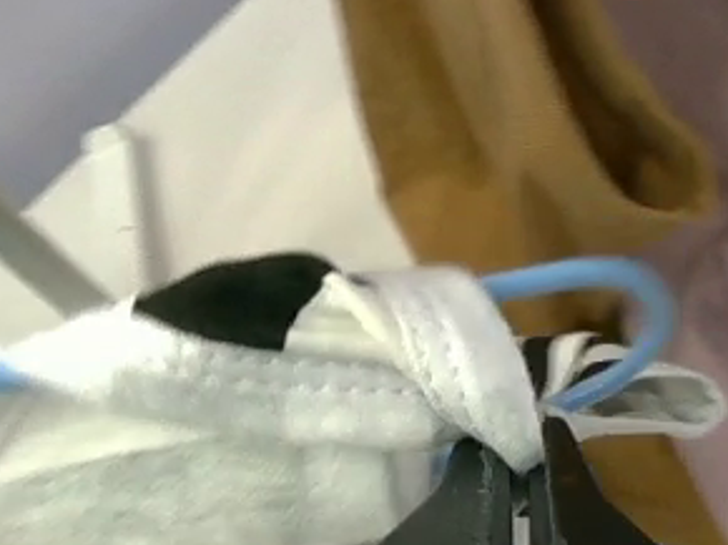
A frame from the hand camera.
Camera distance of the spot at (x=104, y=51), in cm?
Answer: 76.9
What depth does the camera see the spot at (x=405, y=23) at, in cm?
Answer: 49.3
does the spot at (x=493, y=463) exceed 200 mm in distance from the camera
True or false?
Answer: False.
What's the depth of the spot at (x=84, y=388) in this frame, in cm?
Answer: 15.0
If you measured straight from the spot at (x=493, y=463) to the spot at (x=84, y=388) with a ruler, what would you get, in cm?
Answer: 6.4
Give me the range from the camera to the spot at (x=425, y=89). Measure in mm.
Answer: 520
